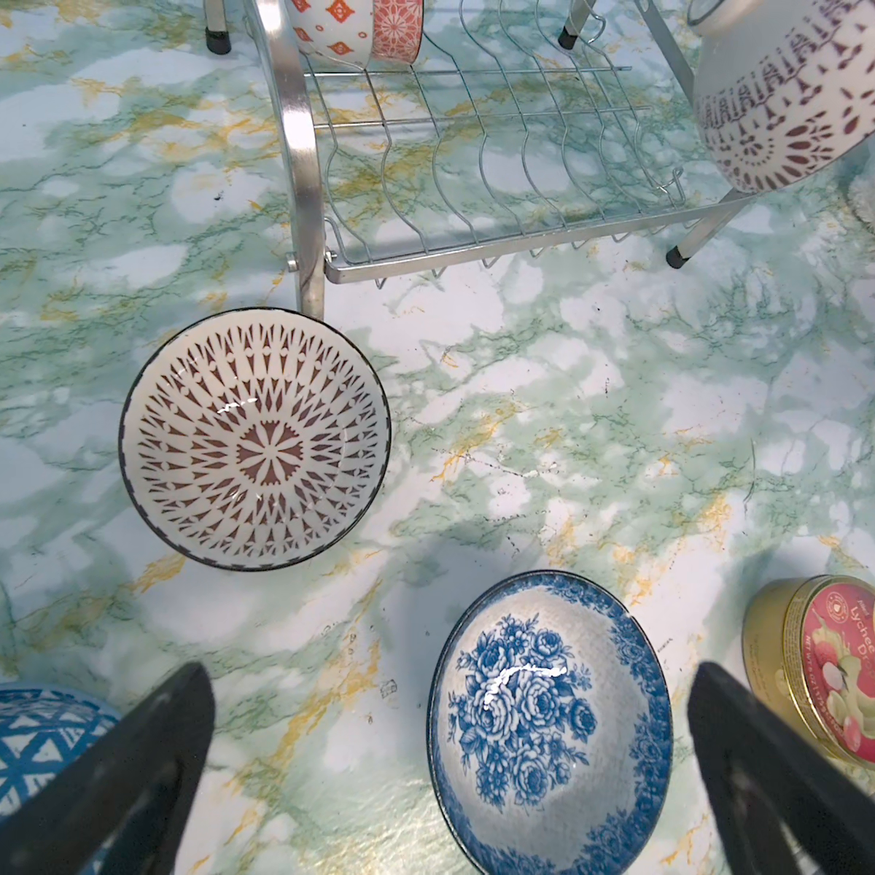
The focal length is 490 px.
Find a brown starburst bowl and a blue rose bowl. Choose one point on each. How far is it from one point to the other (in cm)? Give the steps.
Brown starburst bowl: pixel (255, 411), depth ~ 26.5 cm
Blue rose bowl: pixel (547, 700), depth ~ 26.5 cm
Gap across the image ~ 21.6 cm
Depth gap = 26.5 - 26.5 = 0.0 cm
Total distance = sqrt(gap across the image**2 + depth gap**2) = sqrt(21.6**2 + 0.0**2) = 21.6 cm
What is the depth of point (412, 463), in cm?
29.8
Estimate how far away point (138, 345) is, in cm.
27.6
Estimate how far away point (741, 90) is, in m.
0.235
